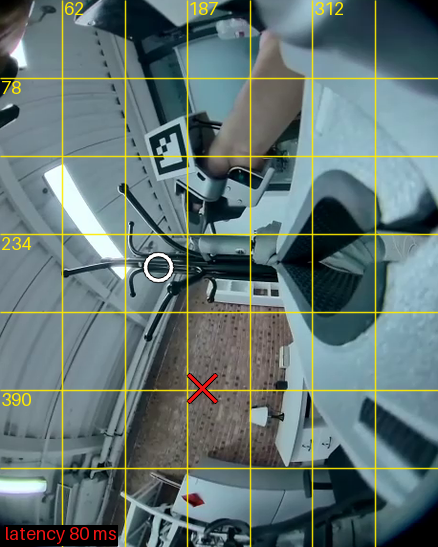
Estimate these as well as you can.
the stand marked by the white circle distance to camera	0.34 m.
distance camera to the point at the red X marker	1.60 m.
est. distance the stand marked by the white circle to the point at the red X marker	1.96 m.
